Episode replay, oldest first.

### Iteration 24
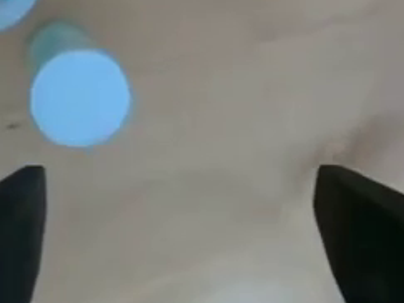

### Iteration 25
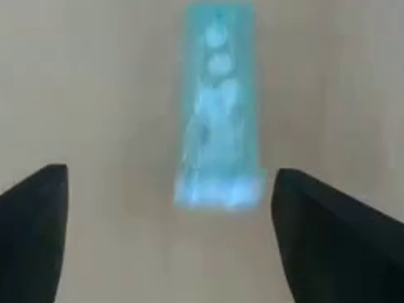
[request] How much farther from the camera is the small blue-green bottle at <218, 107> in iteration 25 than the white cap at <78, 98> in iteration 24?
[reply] 3.9 centimetres
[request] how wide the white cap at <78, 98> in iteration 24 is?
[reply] 2.6 centimetres
